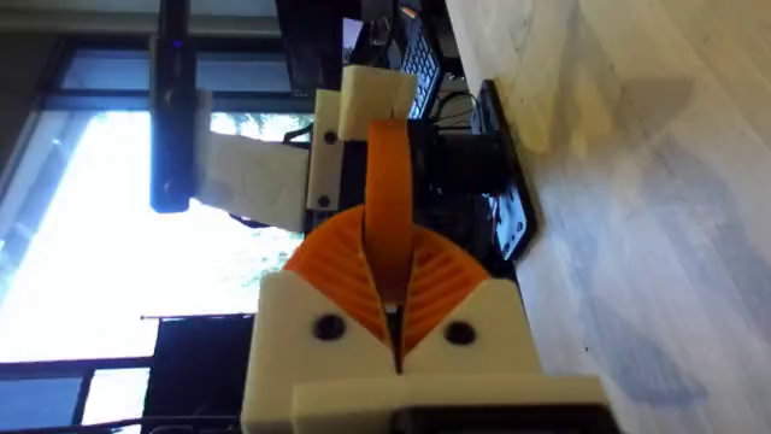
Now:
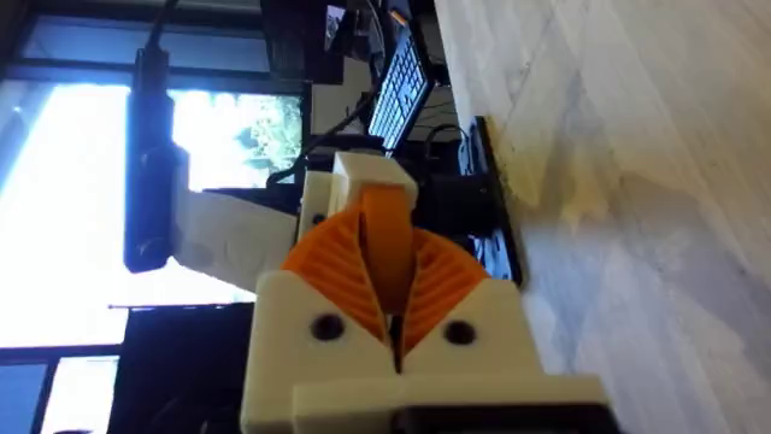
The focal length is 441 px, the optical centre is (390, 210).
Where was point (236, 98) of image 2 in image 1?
[260, 117]
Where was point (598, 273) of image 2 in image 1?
[607, 189]
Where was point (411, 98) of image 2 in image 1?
[425, 86]
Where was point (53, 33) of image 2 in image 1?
[89, 64]
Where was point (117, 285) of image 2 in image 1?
[148, 300]
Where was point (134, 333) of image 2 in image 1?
[164, 342]
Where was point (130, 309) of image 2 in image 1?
[161, 319]
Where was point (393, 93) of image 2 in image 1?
hidden
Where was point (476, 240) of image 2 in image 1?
[490, 198]
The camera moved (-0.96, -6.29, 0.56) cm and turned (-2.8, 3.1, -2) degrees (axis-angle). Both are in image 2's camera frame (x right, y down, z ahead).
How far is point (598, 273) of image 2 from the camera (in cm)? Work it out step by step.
Same point in image 1: (607, 189)
Lens distortion: small
Without the rotation = (607, 189) rotated by (2.8, -3.1, 2) degrees = (580, 175)
Parallax in y = 175 - 273 = -98 px
Pixels from centre = 175 - 210 = -35 px
Depth = (focal length * move down - pixels from centre * move ahead) / parallax = (441 * (-6.29) - (-35) * 0.56) / (-98) = (-2773.89 - (-19.6)) / (-98) = -2754.29 / (-98) = 28.1 cm
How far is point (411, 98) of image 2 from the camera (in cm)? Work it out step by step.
Same point in image 1: (425, 86)
Lens distortion: small
Without the rotation = (425, 86) rotated by (2.8, -3.1, 2) degrees = (406, 64)
Parallax in y = 64 - 98 = -34 px
Pixels from centre = 64 - 210 = -146 px
Depth = (focal length * move down - pixels from centre * move ahead) / parallax = (441 * (-6.29) - (-146) * 0.56) / (-34) = (-2773.89 - (-81.76)) / (-34) = -2692.13 / (-34) = 79.2 cm
